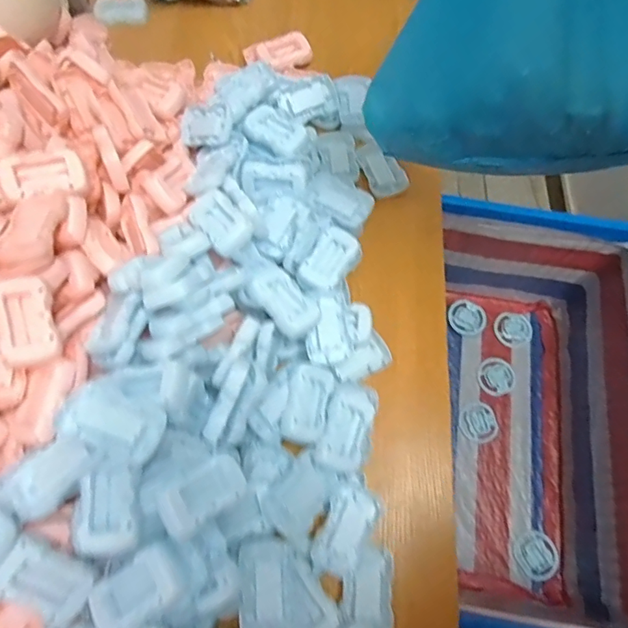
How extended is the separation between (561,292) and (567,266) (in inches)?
6.74

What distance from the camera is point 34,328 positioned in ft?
1.560

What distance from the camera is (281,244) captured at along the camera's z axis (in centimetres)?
62.9

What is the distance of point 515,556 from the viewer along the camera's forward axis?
1.231 meters

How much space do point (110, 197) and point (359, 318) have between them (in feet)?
1.108

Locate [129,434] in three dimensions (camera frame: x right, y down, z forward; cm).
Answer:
(-16.3, 10.7, 43.2)

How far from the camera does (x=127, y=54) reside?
817mm

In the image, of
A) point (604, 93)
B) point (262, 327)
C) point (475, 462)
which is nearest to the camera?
point (604, 93)

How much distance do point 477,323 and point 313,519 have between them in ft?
3.520

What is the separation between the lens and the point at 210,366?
53.9 centimetres

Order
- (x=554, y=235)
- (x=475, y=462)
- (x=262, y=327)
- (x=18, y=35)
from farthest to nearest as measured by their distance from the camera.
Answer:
1. (x=475, y=462)
2. (x=554, y=235)
3. (x=18, y=35)
4. (x=262, y=327)

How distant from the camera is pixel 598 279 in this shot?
4.190ft

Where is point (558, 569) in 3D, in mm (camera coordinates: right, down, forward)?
(611, 639, 1217)

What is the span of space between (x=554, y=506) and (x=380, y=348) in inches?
38.03

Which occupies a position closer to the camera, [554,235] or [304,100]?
[304,100]

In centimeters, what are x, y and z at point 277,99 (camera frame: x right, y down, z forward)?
(-5.5, -32.0, 72.8)

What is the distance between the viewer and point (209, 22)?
0.839 meters

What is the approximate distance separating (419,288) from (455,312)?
862mm

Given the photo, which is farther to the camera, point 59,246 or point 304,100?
point 304,100

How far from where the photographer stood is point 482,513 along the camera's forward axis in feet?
4.154

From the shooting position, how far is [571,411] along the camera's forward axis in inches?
51.25

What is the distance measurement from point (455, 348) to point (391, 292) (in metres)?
0.848
